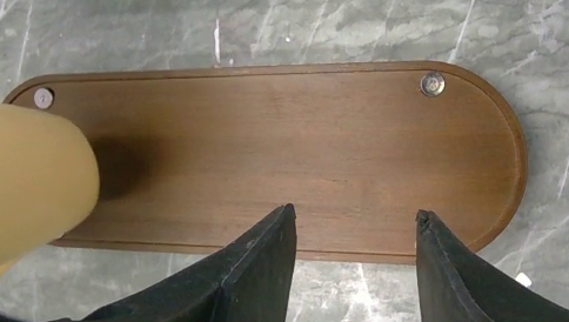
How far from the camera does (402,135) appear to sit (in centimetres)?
24.5

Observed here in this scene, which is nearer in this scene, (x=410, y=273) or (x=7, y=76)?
(x=410, y=273)

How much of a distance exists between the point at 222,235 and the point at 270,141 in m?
0.059

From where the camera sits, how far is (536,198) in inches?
9.79

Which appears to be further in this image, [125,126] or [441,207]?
[125,126]

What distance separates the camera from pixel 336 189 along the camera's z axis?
260 millimetres

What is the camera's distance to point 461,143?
0.770 ft

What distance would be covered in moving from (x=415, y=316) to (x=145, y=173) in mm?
171

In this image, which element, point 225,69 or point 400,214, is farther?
point 225,69

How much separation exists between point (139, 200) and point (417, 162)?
0.519 ft

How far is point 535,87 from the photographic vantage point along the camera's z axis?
24.4cm

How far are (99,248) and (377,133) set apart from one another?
0.179 m

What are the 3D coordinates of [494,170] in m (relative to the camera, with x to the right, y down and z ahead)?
(0.100, 0.005, 0.230)

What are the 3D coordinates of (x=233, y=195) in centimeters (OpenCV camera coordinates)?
(-2.6, 1.8, 28.2)

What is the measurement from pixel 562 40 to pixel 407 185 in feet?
0.353

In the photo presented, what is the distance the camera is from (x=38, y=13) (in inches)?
13.74

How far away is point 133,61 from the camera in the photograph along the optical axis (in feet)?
1.075

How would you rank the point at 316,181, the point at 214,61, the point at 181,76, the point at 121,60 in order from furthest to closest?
the point at 121,60
the point at 214,61
the point at 181,76
the point at 316,181

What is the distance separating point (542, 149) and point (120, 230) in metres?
0.238

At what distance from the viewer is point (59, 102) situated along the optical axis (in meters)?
0.316

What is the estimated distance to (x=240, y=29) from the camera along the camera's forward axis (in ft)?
0.984

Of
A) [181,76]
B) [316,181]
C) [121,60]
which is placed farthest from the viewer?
[121,60]

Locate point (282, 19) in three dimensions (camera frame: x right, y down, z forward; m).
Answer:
(0.000, -0.080, 0.290)
